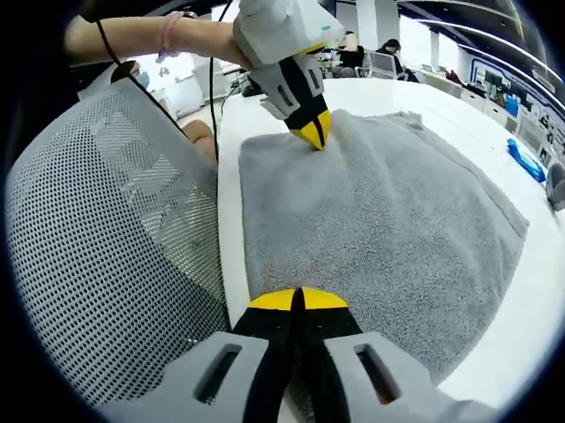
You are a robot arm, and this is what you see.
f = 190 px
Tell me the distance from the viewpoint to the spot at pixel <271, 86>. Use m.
0.154 meters.
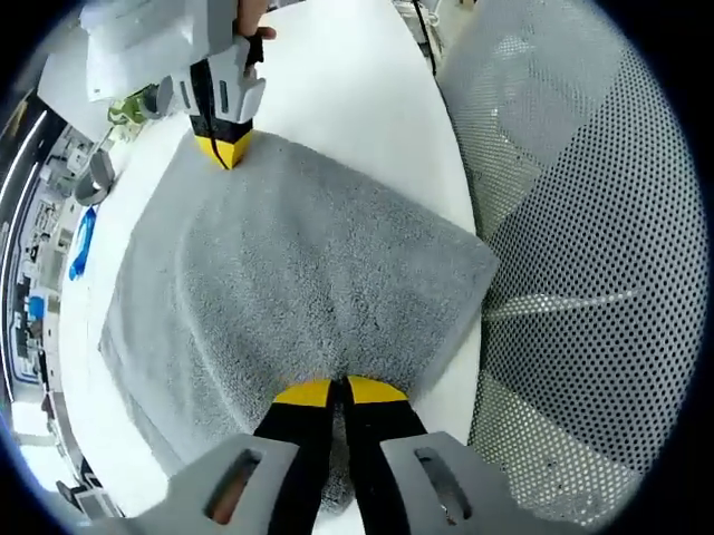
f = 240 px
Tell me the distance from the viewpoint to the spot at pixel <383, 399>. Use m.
0.085 meters.
